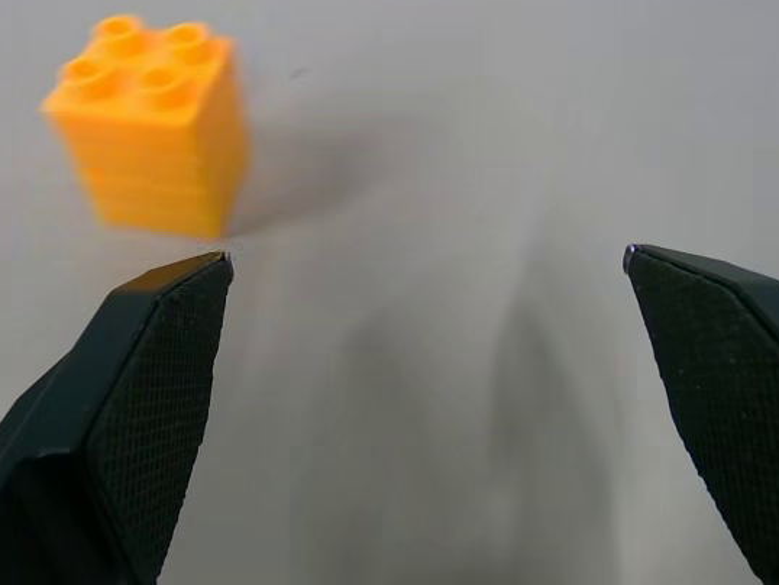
The real width of the orange cube at 149,120 is roughly 0.046 meters.
The range from the camera to the orange cube at 149,120 is 0.118 meters.
